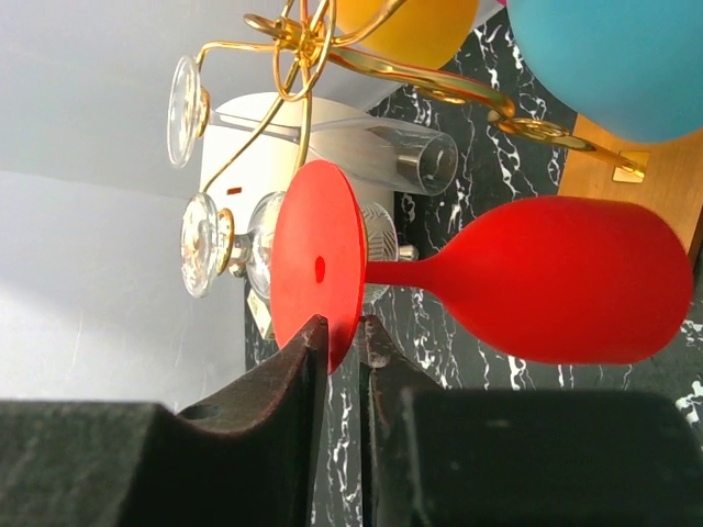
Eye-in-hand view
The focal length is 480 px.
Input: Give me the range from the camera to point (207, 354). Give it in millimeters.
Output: Roughly 1040 mm.
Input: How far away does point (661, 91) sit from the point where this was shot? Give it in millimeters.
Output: It's roughly 183 mm from the lens.
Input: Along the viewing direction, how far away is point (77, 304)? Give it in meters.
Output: 0.927 m, roughly.
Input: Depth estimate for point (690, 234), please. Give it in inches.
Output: Estimated at 13.4 in.
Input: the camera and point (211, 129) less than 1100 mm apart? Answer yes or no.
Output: Yes.
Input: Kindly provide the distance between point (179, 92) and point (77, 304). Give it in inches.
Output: Around 30.5 in, point to point.
